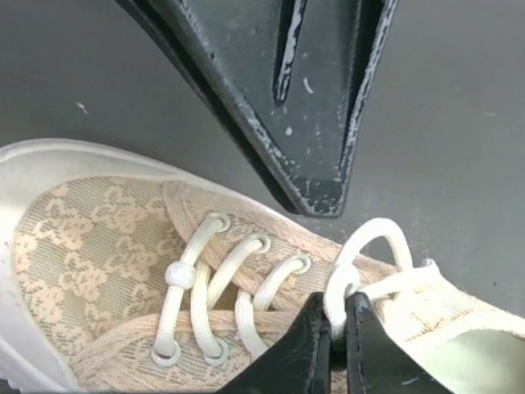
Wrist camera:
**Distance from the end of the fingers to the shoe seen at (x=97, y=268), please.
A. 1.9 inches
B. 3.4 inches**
B.

